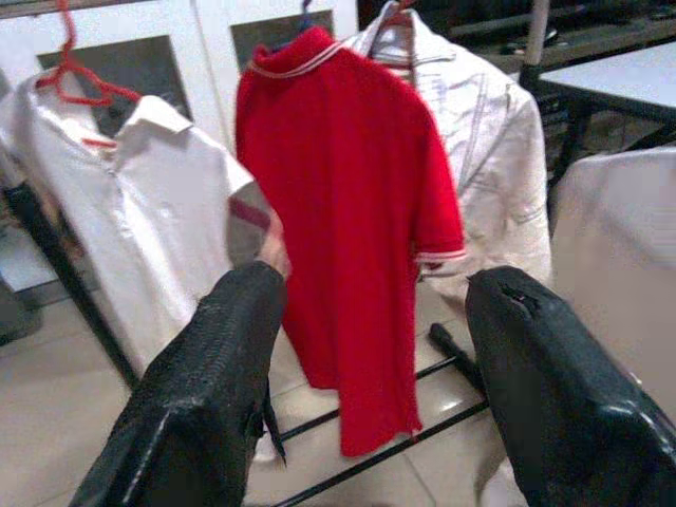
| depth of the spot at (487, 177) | 60 cm |
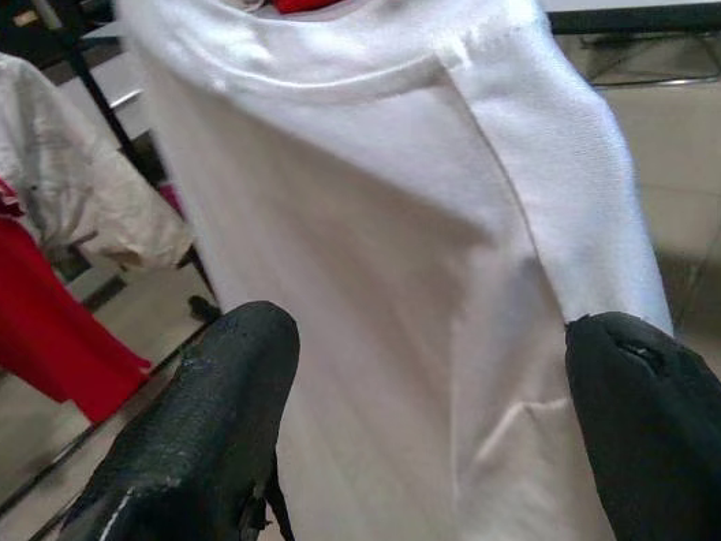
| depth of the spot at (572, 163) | 12 cm |
